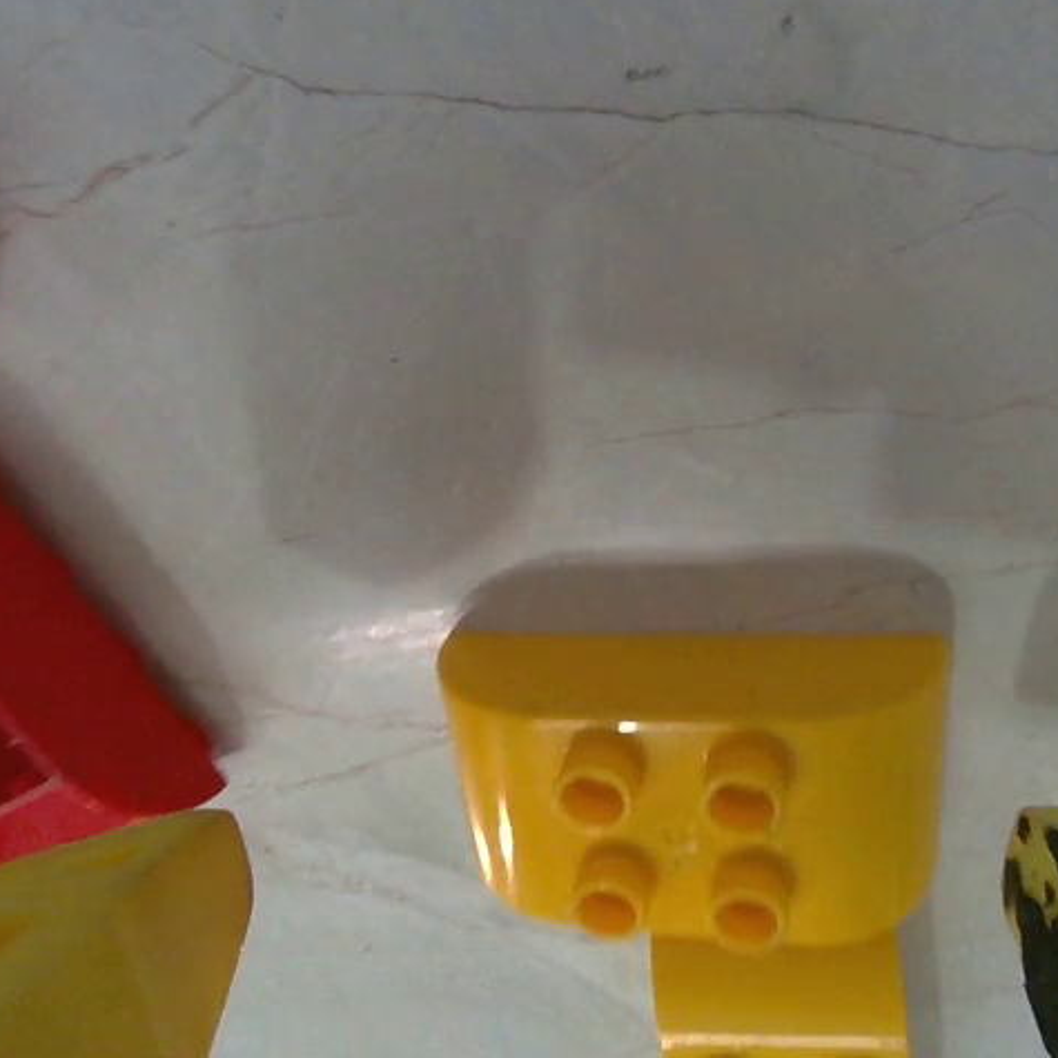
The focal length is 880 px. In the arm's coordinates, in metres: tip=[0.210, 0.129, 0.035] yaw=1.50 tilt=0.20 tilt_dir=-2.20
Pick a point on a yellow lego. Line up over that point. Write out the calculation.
Yellow lego: pixel (727, 796)
Going straight down, the gripper lands at: (632, 824)
Offset right in the picture ≈ 0.011 m
Offset up in the picture ≈ 0.004 m
Picture right, in the arm's axes = (cos(yaw), sin(yaw)) = (cos(1.50), sin(1.50)) = (0.071, 0.997)
Picture up, in the arm's axes = (-sin(yaw), cos(yaw)) = (-0.997, 0.071)
Move = offset right × picture right + offset up × picture up = 0.011 × (0.071, 0.997) + 0.004 × (-0.997, 0.071) = (-0.003, 0.011) m
Goal = tip + move = (0.210, 0.129) + (-0.003, 0.011) = (0.207, 0.140) m
Distance to move = √((-0.003)² + 0.011²) = 0.011 m
Lined up before moving (within 0.02 m)? 0.011 < 0.02, so yes
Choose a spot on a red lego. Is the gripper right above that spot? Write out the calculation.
Red lego: pixel (50, 740)
Going straight down, the gripper lands at: (632, 824)
Offset right in the picture ≈ -0.073 m
Offset up in the picture ≈ 0.004 m
Picture right, in the arm's axes = (cos(yaw), sin(yaw)) = (cos(1.50), sin(1.50)) = (0.071, 0.997)
Picture up, in the arm's axes = (-sin(yaw), cos(yaw)) = (-0.997, 0.071)
Move = offset right × picture right + offset up × picture up = -0.073 × (0.071, 0.997) + 0.004 × (-0.997, 0.071) = (-0.009, -0.072) m
Goal = tip + move = (0.210, 0.129) + (-0.009, -0.072) = (0.201, 0.057) m
Distance to move = √((-0.009)² + (-0.072)²) = 0.073 m
Lined up (within 0.02 m)? 0.073 ≥ 0.02, so no
